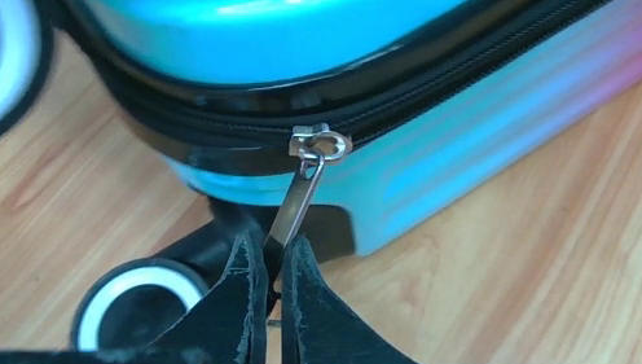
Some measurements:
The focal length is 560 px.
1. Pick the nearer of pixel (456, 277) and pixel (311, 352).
pixel (311, 352)
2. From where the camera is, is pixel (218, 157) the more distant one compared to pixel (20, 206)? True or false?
False
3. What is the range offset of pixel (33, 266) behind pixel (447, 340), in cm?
4.2
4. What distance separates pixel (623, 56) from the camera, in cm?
23.6
